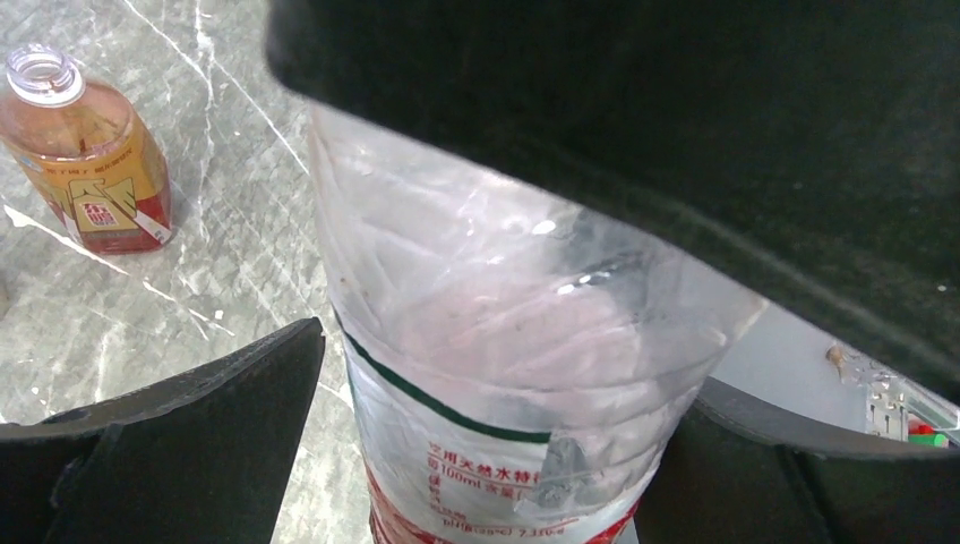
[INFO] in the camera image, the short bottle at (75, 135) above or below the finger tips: above
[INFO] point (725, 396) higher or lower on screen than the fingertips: lower
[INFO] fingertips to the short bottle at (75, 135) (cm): 28
